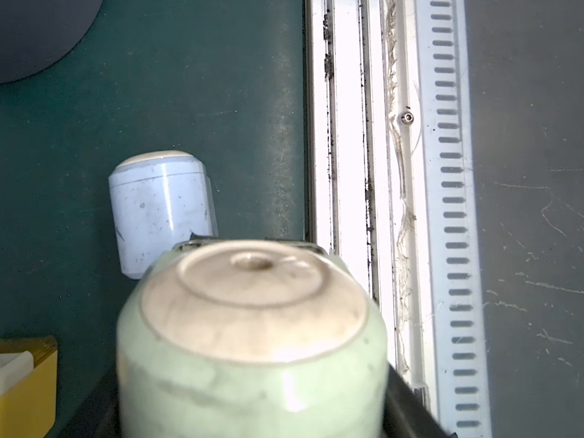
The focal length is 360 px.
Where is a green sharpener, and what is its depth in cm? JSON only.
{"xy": [251, 360], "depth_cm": 5.8}
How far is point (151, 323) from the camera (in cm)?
6.5
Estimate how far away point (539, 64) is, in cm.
30.0
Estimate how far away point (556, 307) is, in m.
0.277
